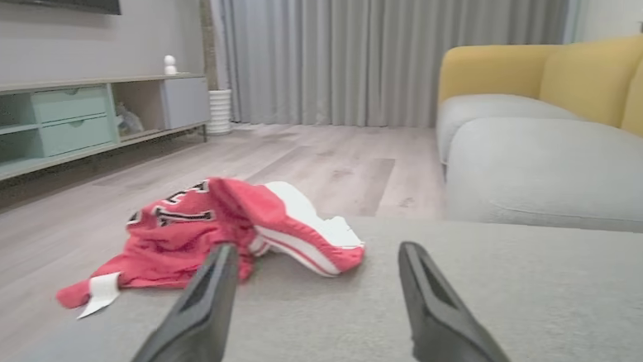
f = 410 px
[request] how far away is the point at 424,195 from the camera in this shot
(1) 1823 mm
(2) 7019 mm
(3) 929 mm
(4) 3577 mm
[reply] (1)
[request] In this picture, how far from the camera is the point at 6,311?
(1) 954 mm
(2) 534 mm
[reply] (1)
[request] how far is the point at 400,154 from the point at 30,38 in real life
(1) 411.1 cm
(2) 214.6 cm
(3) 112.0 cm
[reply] (2)
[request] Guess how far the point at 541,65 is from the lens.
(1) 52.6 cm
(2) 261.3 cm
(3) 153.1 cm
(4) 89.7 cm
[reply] (2)
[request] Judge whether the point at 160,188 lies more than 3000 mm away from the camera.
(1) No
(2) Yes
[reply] (1)
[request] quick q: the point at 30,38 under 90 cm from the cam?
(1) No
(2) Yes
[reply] (1)
